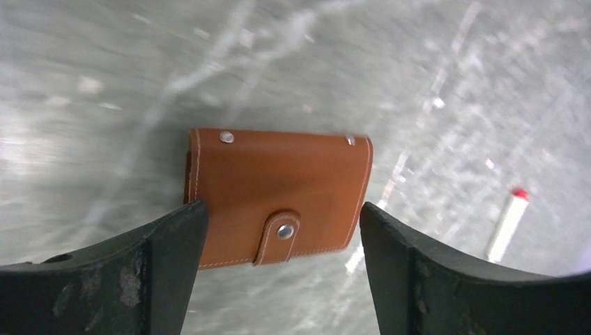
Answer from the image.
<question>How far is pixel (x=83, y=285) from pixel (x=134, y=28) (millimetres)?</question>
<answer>98 millimetres</answer>
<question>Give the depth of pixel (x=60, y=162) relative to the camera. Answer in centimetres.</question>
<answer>12.4 centimetres</answer>
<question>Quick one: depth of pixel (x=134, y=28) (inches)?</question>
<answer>4.6 inches</answer>
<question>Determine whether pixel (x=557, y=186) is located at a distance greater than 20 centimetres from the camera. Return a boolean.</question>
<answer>true</answer>
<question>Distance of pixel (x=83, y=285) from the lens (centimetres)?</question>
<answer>6.2 centimetres</answer>
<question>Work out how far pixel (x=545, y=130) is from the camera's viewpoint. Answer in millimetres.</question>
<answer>299 millimetres</answer>
